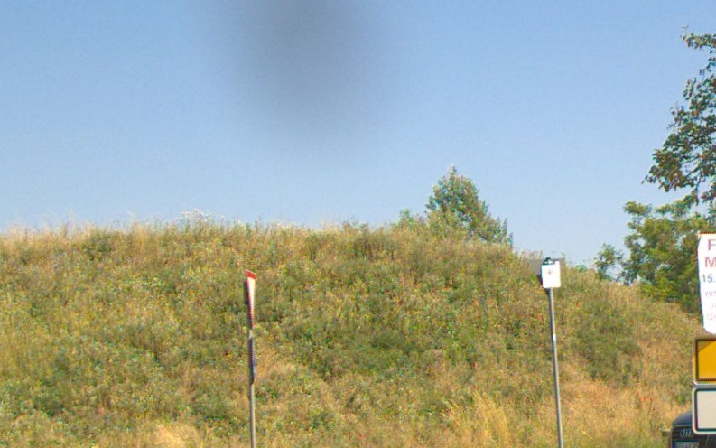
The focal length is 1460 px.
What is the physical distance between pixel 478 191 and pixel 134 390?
4913 centimetres

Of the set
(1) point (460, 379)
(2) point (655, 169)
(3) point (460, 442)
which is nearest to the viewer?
(2) point (655, 169)

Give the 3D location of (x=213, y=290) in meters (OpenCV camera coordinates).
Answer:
(-2.85, 1.27, 29.78)

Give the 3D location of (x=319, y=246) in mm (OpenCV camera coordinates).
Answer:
(-789, 440, 30999)

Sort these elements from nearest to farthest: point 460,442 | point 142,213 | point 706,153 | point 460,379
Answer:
1. point 706,153
2. point 460,442
3. point 460,379
4. point 142,213

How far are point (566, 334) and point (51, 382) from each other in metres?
9.91

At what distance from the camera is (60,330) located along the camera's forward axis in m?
29.5

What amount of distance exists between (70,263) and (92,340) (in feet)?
8.12

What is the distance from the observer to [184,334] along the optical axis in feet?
93.4

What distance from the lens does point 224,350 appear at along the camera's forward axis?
27.9 m

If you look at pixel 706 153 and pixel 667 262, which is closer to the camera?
pixel 706 153

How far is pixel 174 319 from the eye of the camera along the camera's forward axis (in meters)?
28.8

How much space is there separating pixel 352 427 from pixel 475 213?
49187 mm

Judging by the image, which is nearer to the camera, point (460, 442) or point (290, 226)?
point (460, 442)

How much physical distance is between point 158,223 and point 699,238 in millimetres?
24519

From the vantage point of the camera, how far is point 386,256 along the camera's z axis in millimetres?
30941

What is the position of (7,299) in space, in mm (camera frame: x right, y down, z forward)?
(-7159, 1522, 31440)

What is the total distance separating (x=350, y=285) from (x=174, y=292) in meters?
3.49

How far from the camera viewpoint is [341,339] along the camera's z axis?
28378mm

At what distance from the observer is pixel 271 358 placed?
91.1 feet

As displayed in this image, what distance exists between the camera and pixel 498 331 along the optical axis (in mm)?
29158

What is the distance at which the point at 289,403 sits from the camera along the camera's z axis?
26323 mm
